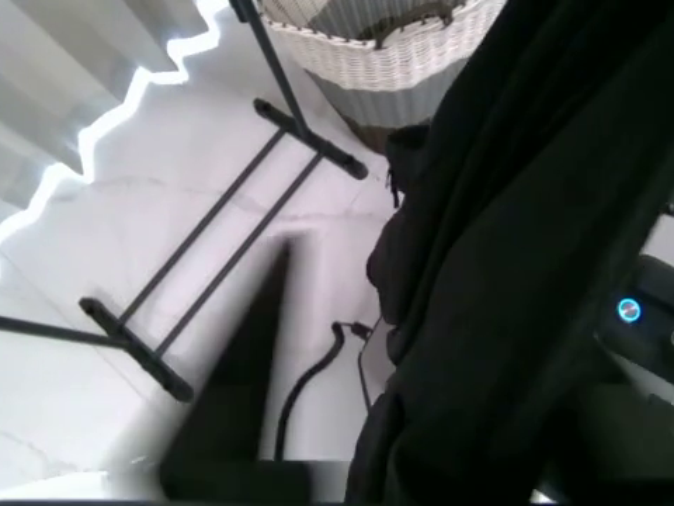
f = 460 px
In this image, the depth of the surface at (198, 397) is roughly 110 cm.
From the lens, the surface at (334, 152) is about 123 cm away.
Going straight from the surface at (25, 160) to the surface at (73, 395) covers 67 cm.
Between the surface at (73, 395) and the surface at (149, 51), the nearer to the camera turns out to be the surface at (73, 395).
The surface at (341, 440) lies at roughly 101 cm from the camera.
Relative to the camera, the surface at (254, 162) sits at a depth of 128 cm.
